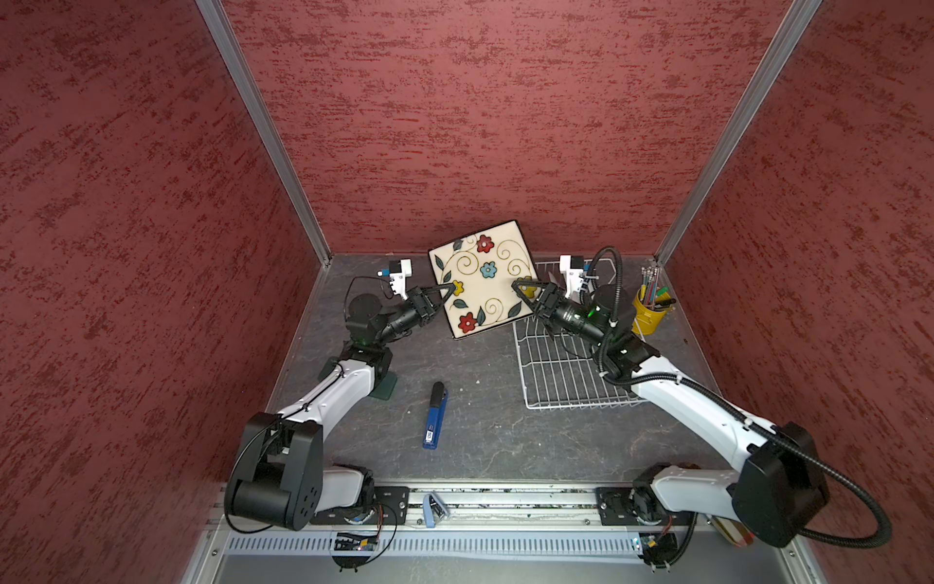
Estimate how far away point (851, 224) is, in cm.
64.3
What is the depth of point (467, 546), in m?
0.711
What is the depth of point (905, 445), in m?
0.556
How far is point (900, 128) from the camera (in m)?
0.572
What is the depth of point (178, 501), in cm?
66.0
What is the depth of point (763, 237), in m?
0.843
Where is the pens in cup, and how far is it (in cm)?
(653, 296), 99.9 cm
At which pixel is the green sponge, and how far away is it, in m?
(385, 394), 0.905 m
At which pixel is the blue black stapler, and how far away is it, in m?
(438, 403), 0.855 m
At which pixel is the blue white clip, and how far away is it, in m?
(434, 509), 0.730 m
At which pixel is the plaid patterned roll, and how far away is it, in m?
(734, 531), 0.701 m
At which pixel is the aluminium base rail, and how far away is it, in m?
(438, 518), 0.732 m
